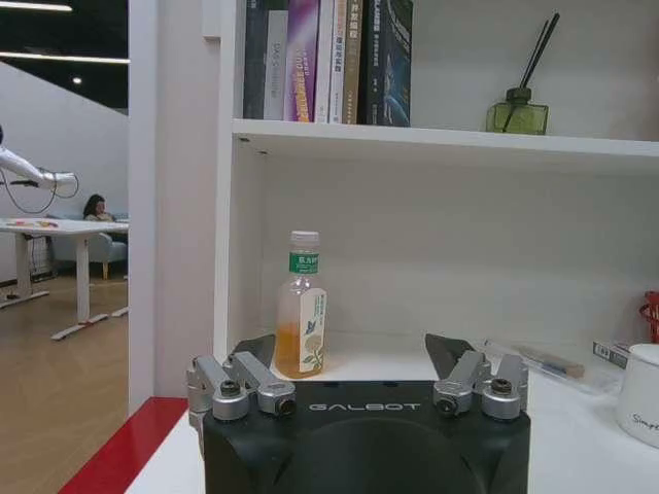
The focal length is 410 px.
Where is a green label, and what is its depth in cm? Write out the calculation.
Position in the image: (301, 262)
Edge pixels: (289, 262), (317, 263)
Apparent size = √((317 - 289)² + (263 - 262)²) = 28 px
Real size ≈ 3.7 cm
Depth = focal length × real size / apparent size = 410 × 3.7 / 28 = 54.2 cm
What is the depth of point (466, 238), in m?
0.75
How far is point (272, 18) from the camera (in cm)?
56.1
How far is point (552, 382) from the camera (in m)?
0.59
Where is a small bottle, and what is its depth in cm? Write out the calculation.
Position in the image: (303, 298)
Edge pixels: (278, 303), (325, 306)
Apparent size = √((325 - 278)² + (306 - 303)²) = 47 px
Real size ≈ 6.4 cm
Depth = focal length × real size / apparent size = 410 × 6.4 / 47 = 55.8 cm
